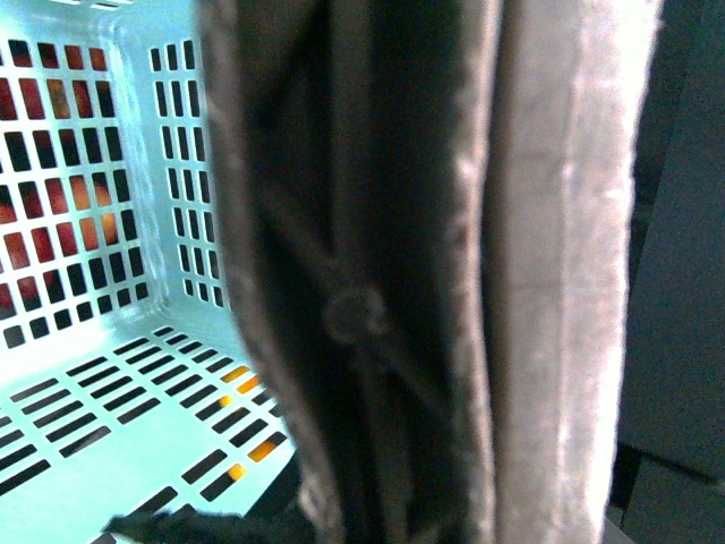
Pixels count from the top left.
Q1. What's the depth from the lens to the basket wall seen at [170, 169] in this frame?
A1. I'd estimate 29.9 cm.

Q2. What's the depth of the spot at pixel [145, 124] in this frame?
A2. I'd estimate 29.2 cm.

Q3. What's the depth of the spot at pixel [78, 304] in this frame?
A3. I'd estimate 29.4 cm.

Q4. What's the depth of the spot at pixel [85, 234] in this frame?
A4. I'd estimate 28.8 cm.

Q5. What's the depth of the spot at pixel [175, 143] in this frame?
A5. I'd estimate 29.1 cm.

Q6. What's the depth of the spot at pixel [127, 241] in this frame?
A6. I'd estimate 31.1 cm.

